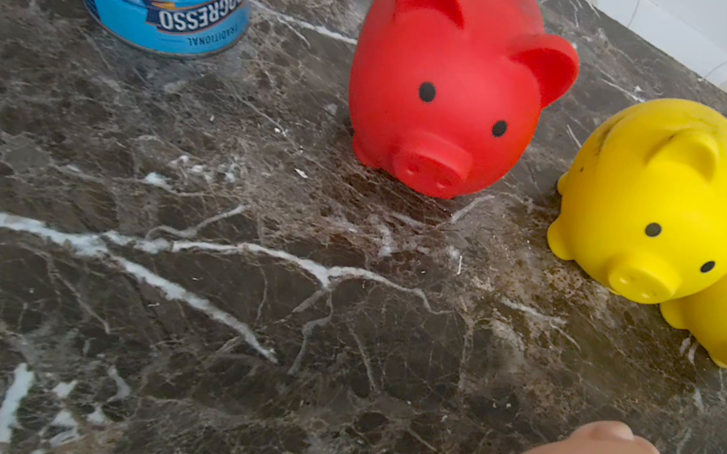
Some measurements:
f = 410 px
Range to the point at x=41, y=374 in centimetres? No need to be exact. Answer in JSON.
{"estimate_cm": 17}
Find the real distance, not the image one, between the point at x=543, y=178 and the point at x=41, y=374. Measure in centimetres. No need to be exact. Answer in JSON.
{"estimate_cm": 30}
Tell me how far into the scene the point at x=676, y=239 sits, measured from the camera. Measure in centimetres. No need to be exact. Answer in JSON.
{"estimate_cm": 19}
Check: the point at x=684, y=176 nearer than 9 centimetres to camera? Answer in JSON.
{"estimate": false}
